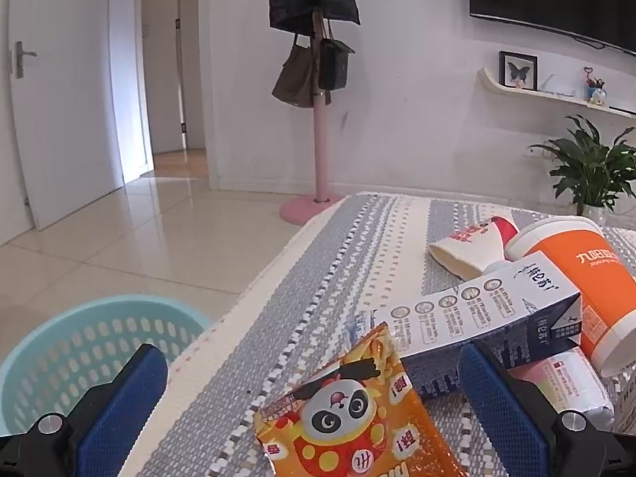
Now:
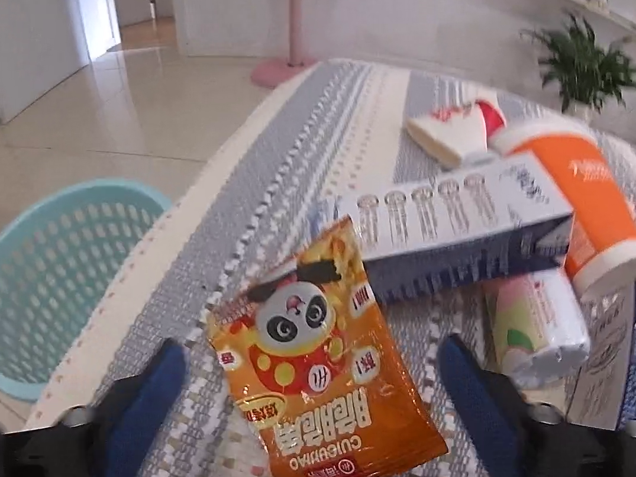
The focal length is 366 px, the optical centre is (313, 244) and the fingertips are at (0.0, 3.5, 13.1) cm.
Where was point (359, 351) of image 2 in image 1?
[399, 431]
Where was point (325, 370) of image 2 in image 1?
[368, 453]
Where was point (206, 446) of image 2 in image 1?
out of view
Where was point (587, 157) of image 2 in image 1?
[593, 245]
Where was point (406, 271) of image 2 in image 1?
[437, 367]
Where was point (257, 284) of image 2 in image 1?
[301, 385]
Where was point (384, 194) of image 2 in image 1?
[414, 305]
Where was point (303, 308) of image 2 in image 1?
[346, 402]
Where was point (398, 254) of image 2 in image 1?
[429, 350]
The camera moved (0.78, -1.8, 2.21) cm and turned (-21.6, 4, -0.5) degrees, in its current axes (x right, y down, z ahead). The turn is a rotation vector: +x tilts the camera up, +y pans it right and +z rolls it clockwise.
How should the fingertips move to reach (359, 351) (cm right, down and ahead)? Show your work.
Same point in image 1: (399, 431)
Lens distortion: too large to triangulate
Estimated depth ≈ 13.5 cm
Right of the camera ≈ 1.7 cm
Down from the camera ≈ 4.1 cm
From the fingertips = (right, down, depth) - fingertips = (1.7, 4.1, 13.5) - (0.0, 3.5, 13.1) = (1.7, 0.6, 0.4) cm
Between the fingers? yes
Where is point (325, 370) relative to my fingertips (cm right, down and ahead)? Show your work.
Same point in image 1: (368, 453)
Lens distortion: too large to triangulate
Estimated depth ≈ 14.3 cm
Right of the camera ≈ 0.5 cm
Down from the camera ≈ 5.2 cm
From the fingertips = (right, down, depth) - fingertips = (0.5, 5.2, 14.3) - (0.0, 3.5, 13.1) = (0.5, 1.7, 1.2) cm
Between the fingers? no
